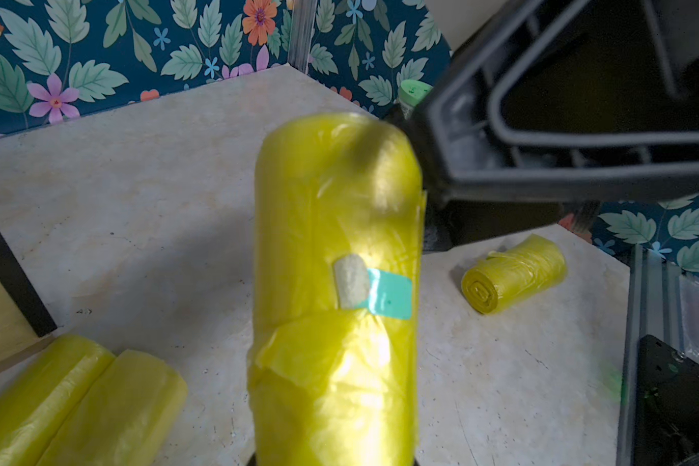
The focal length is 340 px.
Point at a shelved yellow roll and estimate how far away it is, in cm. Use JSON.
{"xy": [337, 174], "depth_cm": 7.6}
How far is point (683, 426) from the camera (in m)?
0.33
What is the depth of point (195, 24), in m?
0.56
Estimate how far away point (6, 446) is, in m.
0.19
